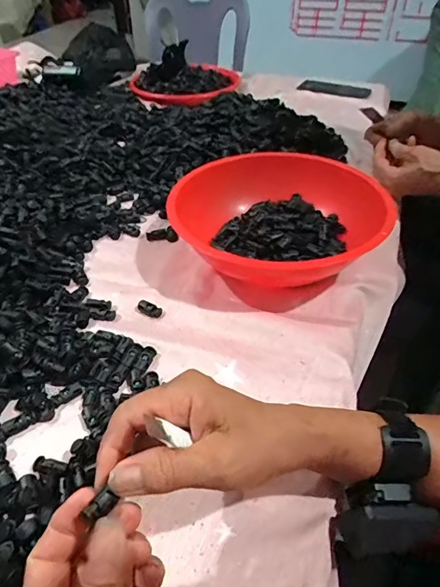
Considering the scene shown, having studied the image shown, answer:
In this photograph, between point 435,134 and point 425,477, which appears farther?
point 435,134

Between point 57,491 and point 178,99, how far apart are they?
31.03 inches

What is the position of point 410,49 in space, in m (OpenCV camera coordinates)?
(0.770, -0.987, 1.788)

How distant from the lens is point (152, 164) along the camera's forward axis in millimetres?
668

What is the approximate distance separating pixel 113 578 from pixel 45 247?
396 mm

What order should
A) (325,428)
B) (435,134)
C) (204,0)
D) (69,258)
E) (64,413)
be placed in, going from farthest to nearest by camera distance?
(204,0) → (435,134) → (69,258) → (64,413) → (325,428)

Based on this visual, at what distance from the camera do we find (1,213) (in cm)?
50.2

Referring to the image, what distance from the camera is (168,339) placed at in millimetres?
430

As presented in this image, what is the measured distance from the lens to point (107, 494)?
0.740 ft

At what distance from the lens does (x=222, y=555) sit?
0.951 feet

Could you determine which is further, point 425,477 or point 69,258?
point 69,258

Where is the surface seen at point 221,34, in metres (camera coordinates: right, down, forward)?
(0.004, -0.800, 1.347)

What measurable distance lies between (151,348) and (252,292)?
0.438 ft

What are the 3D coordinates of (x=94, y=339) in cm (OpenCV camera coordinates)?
(-12.6, 4.6, 42.6)

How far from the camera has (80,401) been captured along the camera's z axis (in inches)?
14.88

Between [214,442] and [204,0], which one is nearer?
[214,442]

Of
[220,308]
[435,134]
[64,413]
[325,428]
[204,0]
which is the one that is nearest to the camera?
[325,428]

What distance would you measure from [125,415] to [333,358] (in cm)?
23.4

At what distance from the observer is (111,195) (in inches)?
25.37

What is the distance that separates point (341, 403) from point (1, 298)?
0.358 m

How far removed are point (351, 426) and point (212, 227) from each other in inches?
12.78

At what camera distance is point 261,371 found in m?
0.405

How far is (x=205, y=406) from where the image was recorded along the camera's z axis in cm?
24.7
